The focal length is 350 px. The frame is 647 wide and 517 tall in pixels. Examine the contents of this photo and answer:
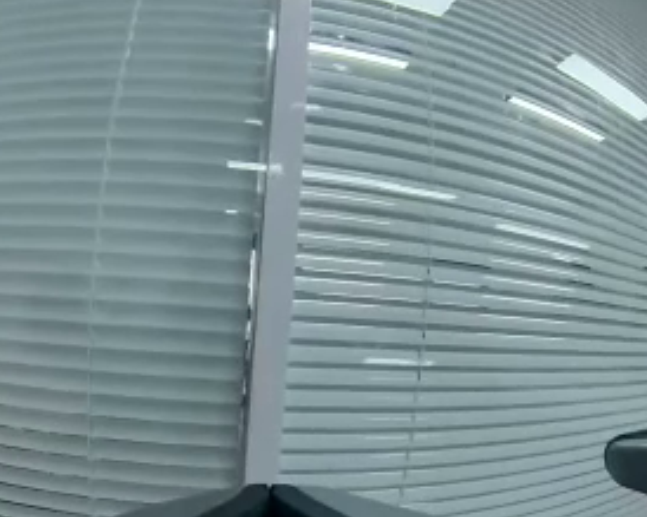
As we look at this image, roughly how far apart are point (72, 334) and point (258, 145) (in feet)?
0.795

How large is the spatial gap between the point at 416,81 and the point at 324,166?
15.6 cm

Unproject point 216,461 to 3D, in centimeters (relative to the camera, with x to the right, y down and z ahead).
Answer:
(-9.4, 18.2, 27.7)

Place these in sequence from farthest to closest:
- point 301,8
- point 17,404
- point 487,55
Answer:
point 487,55 → point 301,8 → point 17,404

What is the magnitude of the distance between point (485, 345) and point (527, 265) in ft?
0.359

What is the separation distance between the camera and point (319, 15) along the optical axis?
36.7 centimetres

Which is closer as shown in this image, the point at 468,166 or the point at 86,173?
the point at 86,173

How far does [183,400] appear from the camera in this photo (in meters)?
0.278

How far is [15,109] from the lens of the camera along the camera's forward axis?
0.885 ft

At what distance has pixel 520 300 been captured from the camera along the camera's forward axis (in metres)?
0.387

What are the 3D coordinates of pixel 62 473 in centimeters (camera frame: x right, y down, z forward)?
(-23.8, 19.4, 23.7)

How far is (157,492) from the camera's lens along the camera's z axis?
0.259 metres

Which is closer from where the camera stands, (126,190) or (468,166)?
(126,190)

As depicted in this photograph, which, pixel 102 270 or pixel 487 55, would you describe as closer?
pixel 102 270

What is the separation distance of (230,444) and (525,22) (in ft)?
2.142

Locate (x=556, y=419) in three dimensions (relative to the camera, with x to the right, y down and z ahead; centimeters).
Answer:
(29.8, 19.0, 38.6)

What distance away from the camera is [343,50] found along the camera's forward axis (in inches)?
14.45

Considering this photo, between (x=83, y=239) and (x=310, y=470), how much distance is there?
30.4cm

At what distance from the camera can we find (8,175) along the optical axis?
0.857ft

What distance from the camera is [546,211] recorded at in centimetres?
41.2

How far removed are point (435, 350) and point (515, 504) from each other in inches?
9.75

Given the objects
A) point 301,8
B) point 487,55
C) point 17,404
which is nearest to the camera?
point 17,404

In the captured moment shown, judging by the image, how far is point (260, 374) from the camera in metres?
0.295
